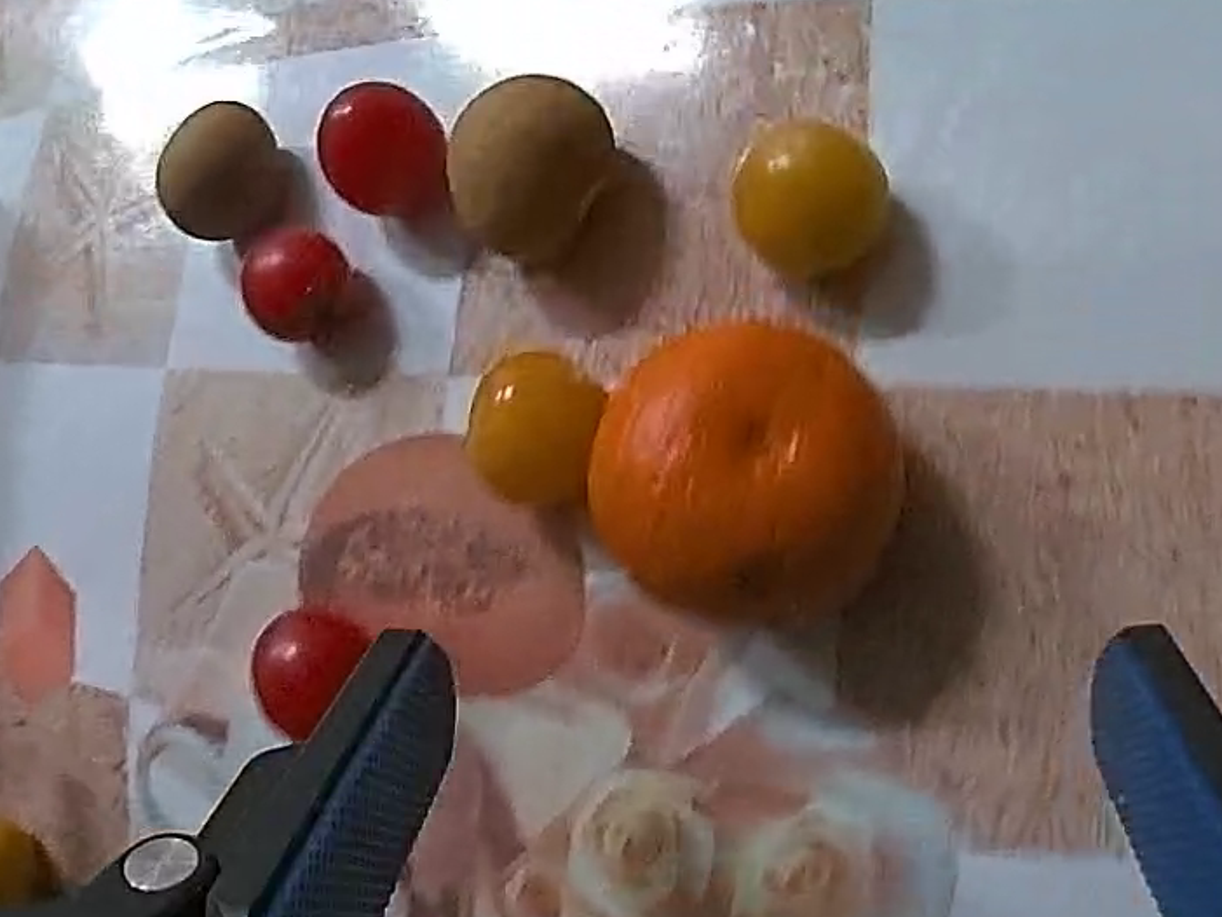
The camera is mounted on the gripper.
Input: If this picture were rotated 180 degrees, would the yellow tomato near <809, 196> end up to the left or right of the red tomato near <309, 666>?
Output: Left
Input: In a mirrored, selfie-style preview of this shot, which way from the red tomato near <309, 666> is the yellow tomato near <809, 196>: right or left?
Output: Left
